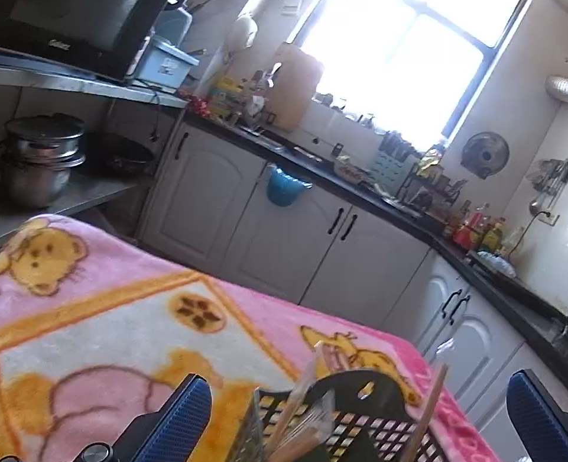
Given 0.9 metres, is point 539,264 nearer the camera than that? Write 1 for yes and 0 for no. 0
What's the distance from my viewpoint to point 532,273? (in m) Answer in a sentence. Point 532,273 lies at roughly 1.509 metres from the camera.
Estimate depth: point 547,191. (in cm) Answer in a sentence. Point 547,191 sits 164.5 centimetres from the camera.
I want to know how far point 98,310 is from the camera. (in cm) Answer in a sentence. The range from the camera to point 98,310 is 41.5 centimetres.
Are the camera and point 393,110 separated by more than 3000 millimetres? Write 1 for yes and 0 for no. 0
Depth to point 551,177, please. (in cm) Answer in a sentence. Seen from the camera, point 551,177 lies at a depth of 165.3 centimetres.
